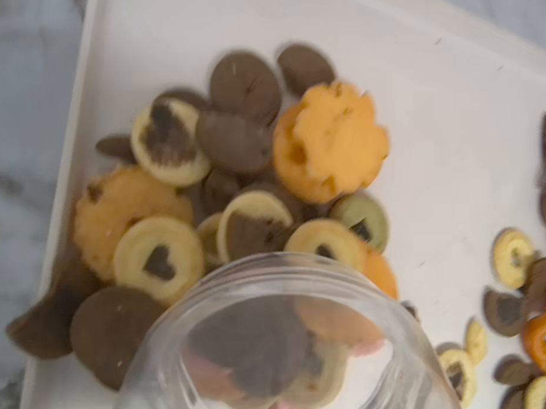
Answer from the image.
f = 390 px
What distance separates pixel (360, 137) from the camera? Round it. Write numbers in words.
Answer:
seven inches
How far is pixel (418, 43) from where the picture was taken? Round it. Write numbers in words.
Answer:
eight inches
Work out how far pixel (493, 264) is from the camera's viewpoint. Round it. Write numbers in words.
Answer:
eight inches
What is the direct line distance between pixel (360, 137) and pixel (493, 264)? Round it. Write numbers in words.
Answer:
four inches
